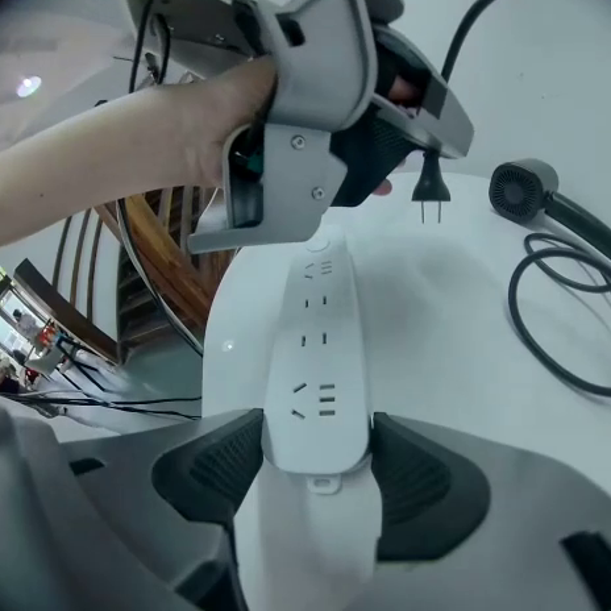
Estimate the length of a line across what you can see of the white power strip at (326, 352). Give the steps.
Physical size ≈ 5.2 cm
Endpoints: (271, 352), (364, 352)
Size in pixels = 364 − 271 = 93 px
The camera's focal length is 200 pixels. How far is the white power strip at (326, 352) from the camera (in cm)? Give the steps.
Depth = focal length × physical size / size in pixels = 200 × 5.2 / 93 = 11.2 cm
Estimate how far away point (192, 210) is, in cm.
124.6
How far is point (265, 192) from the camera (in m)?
0.074
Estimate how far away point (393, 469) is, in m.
0.067
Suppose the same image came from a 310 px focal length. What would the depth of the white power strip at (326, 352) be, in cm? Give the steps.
Depth = focal length × physical size / size in pixels = 310 × 5.2 / 93 = 17.3 cm
